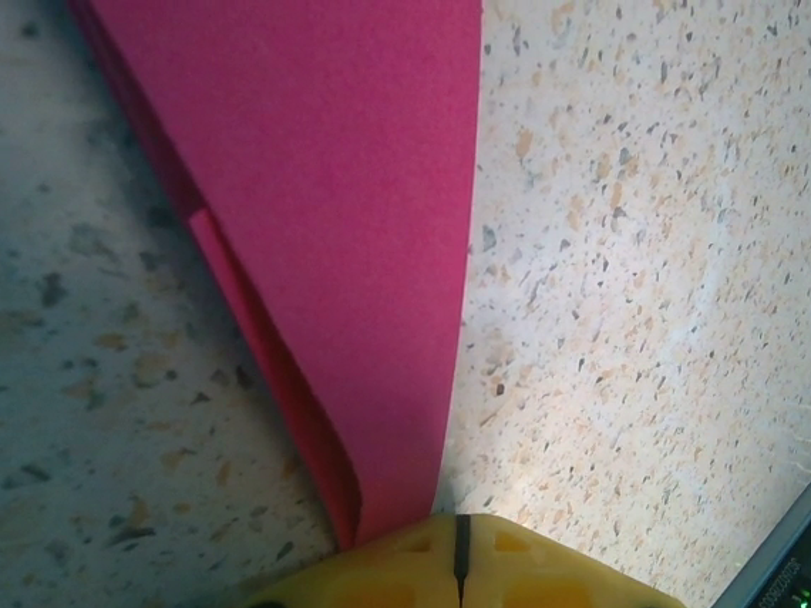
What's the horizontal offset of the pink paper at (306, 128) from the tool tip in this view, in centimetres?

Close to 1.5 cm left.

